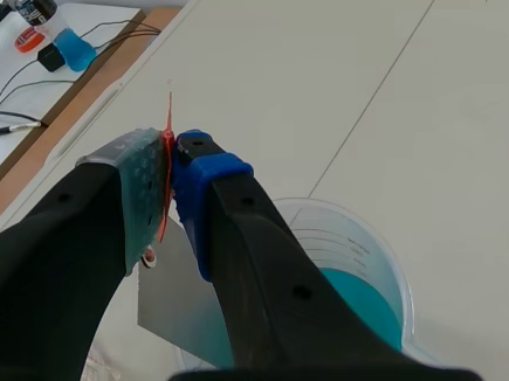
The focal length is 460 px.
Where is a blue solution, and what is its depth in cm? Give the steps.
Pixel: (78, 53)
Edges: (58, 34), (88, 64)
Size in pixels = sqrt((88 - 58)^2 + (64 - 34)^2) = 42 px
Real size ≈ 8.6 cm
Distance = focal length * real size / size in pixels = 460 * 8.6 / 42 = 94.2 cm
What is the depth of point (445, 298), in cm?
23.8
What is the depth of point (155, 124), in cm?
42.8
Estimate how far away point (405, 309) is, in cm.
17.2
